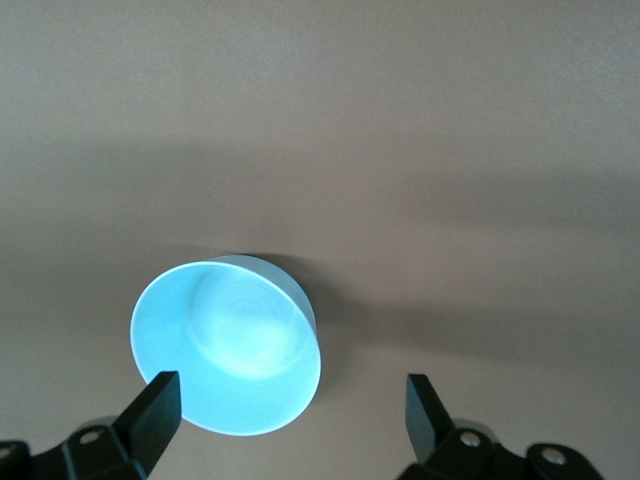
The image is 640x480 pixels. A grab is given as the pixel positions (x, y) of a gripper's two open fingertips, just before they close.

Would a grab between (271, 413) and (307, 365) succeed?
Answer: No

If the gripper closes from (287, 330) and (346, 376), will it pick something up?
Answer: Yes

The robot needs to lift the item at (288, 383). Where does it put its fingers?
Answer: [[279, 356], [327, 388]]

